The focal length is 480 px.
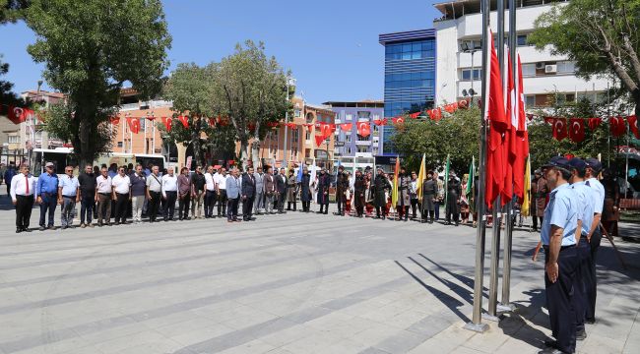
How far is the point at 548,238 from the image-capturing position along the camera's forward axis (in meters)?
4.91

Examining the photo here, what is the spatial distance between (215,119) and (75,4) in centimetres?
2380

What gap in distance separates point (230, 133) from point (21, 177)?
93.8ft

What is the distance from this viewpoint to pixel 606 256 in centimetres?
1075

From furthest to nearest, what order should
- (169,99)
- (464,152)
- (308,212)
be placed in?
(169,99) → (464,152) → (308,212)

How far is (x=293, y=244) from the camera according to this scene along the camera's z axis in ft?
37.1

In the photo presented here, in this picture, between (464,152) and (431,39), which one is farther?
(431,39)

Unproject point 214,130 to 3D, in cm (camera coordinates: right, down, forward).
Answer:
(-910, -402, 4119)

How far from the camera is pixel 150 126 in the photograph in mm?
53344

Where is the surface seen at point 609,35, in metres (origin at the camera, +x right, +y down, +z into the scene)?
(9.59, -4.67, 15.84)

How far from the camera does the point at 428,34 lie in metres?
52.2

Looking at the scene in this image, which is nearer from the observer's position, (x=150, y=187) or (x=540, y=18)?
(x=150, y=187)

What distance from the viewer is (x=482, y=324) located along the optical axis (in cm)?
548

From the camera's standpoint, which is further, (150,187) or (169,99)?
(169,99)

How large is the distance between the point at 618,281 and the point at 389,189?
10.5 metres

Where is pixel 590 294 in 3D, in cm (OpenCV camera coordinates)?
(322, 140, 571)

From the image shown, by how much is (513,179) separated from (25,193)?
1209cm

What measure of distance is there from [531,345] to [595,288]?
1478 mm

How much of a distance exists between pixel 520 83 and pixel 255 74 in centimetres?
2676

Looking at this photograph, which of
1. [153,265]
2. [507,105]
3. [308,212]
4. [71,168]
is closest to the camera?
[507,105]

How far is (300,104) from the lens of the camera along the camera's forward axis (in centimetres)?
6450

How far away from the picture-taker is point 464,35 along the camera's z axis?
45062 millimetres

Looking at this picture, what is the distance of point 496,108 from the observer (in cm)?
515
